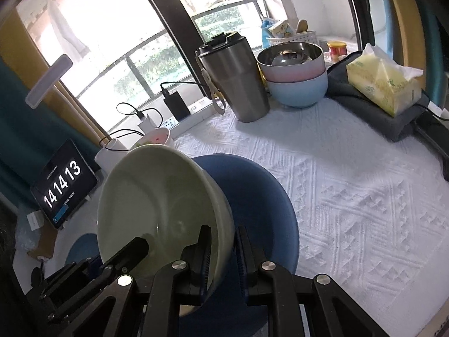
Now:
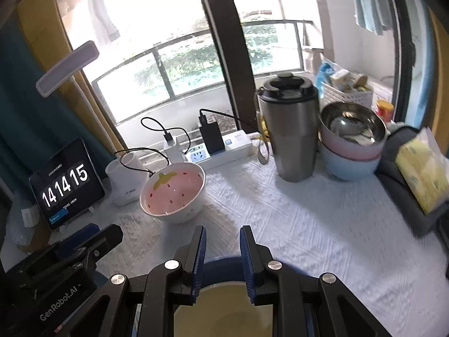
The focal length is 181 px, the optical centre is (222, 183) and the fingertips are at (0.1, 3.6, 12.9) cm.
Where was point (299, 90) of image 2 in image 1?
[226, 39]
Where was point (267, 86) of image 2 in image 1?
[204, 46]
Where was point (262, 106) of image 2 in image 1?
[203, 62]
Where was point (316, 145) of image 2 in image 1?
[262, 85]
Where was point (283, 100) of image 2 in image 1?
[214, 50]
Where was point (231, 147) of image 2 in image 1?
[195, 111]
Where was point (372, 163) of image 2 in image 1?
[317, 83]
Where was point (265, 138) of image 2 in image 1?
[219, 94]
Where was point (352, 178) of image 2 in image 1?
[304, 103]
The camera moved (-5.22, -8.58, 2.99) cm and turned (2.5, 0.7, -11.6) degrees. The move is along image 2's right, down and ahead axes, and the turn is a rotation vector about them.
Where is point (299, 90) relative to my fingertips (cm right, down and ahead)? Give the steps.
Same point in image 1: (226, 39)
Lens distortion: too large to triangulate
Estimated depth ≈ 19.5 cm
Right of the camera ≈ 10.0 cm
Down from the camera ≈ -12.0 cm
From the fingertips = (right, down, depth) − fingertips = (10.0, -12.0, 19.5) − (0.1, 3.6, 12.9) = (9.9, -15.6, 6.6) cm
Between the fingers? no
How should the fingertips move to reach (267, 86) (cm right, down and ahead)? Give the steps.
Same point in image 1: (204, 46)
Lens distortion: too large to triangulate
Estimated depth ≈ 21.8 cm
Right of the camera ≈ 6.3 cm
Down from the camera ≈ -13.4 cm
From the fingertips = (right, down, depth) − fingertips = (6.3, -13.4, 21.8) − (0.1, 3.6, 12.9) = (6.2, -17.0, 8.9) cm
Between the fingers? no
